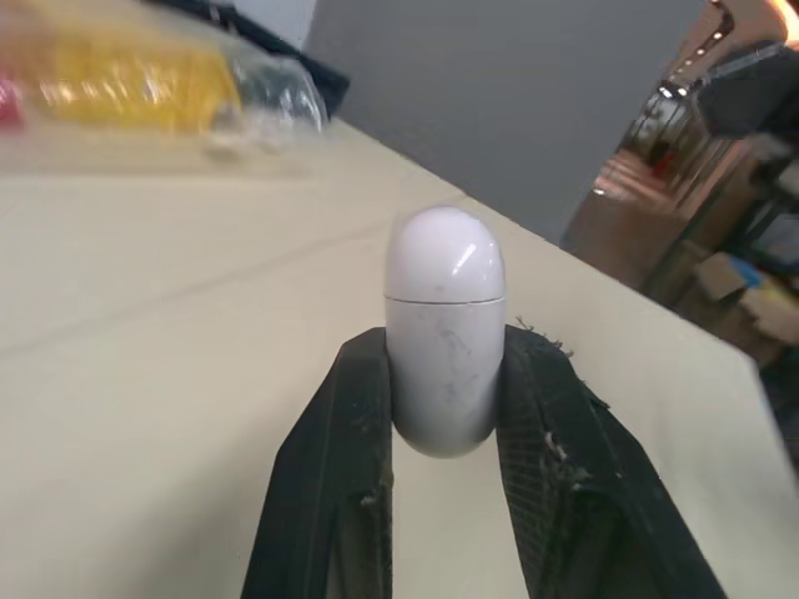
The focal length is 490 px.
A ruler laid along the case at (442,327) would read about 41 millimetres.
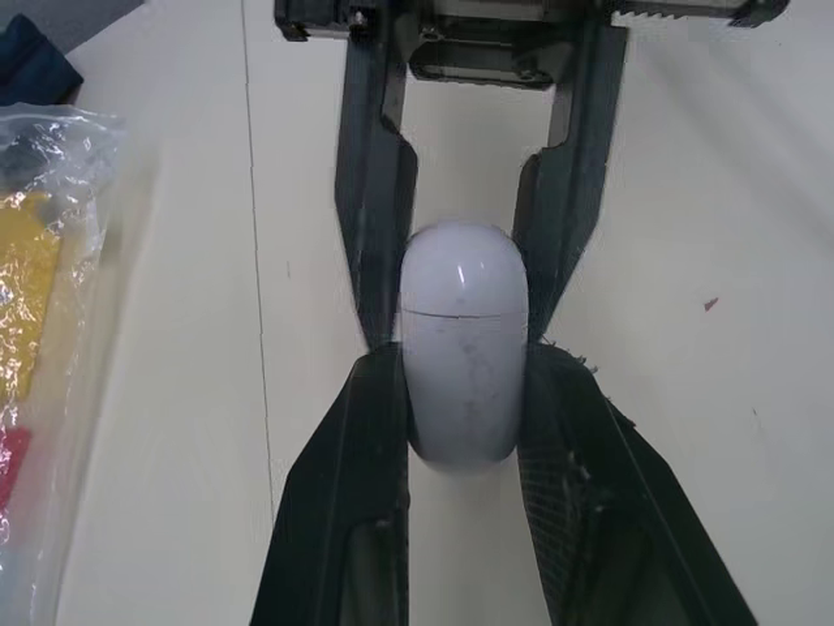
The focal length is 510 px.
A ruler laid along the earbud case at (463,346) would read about 41 millimetres.
